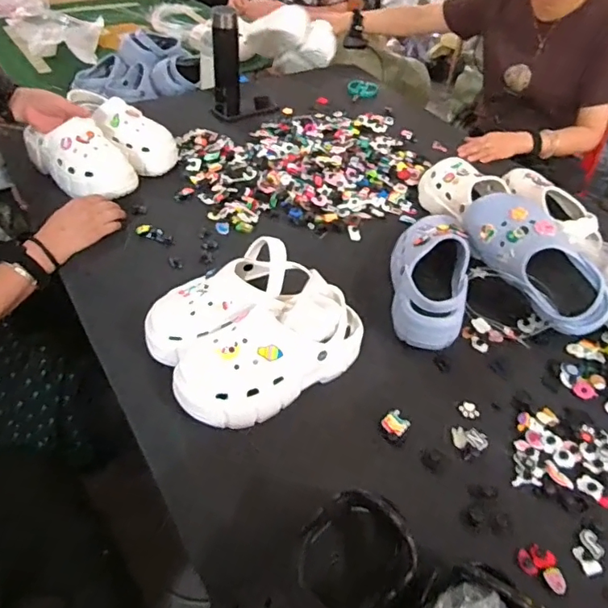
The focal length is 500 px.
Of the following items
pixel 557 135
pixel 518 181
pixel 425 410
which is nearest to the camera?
pixel 425 410

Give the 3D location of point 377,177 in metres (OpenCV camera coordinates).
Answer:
(0.155, -0.265, 1.045)

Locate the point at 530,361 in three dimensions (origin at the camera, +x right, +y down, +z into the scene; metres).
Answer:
(0.333, 0.085, 0.732)

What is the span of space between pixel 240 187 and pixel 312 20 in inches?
29.52

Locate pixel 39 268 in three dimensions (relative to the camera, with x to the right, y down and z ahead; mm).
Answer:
(-428, -58, 805)

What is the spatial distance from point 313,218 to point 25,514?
72.0cm

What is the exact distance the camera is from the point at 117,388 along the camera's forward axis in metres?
0.69

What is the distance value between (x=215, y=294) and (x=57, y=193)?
1.752 ft

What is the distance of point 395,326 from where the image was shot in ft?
2.44

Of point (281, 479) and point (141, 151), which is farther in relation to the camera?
point (141, 151)

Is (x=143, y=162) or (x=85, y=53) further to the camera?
(x=85, y=53)

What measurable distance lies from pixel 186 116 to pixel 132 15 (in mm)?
971

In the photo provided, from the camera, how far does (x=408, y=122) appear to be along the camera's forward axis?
125.2cm

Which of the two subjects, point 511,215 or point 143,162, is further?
point 143,162

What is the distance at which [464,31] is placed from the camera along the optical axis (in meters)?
1.37

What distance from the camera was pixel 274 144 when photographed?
110.9 centimetres

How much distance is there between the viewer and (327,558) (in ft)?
1.51

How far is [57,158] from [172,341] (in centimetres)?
49.5

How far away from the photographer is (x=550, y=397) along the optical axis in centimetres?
68.6

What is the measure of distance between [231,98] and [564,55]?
804 mm

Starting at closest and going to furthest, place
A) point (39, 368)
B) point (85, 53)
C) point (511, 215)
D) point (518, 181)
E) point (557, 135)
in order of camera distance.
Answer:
point (511, 215), point (39, 368), point (518, 181), point (557, 135), point (85, 53)

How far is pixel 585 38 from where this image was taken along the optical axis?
1.12 m

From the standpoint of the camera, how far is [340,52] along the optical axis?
1.48m
